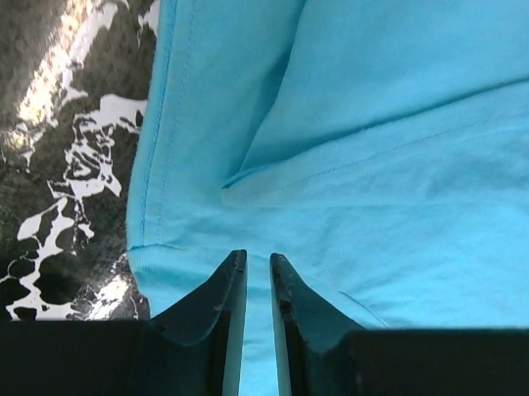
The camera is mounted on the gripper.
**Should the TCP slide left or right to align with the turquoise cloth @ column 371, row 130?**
Right.

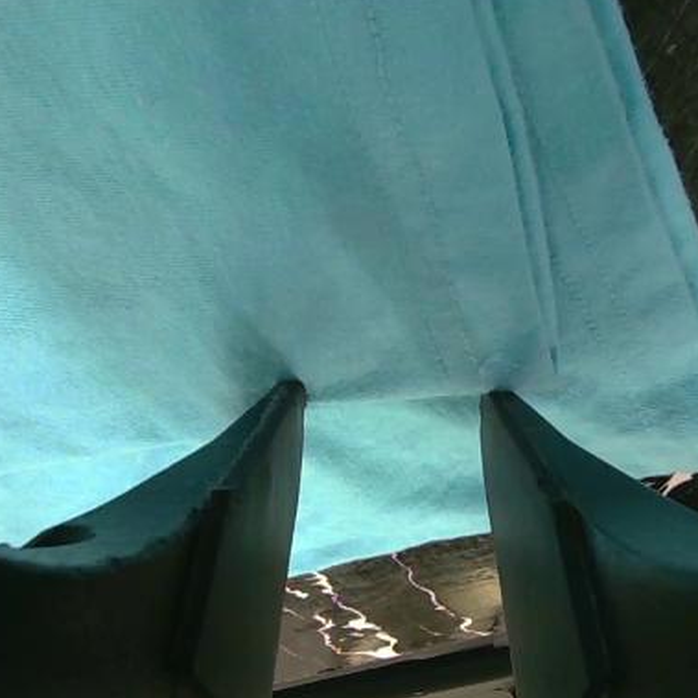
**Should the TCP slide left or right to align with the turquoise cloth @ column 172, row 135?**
Left.

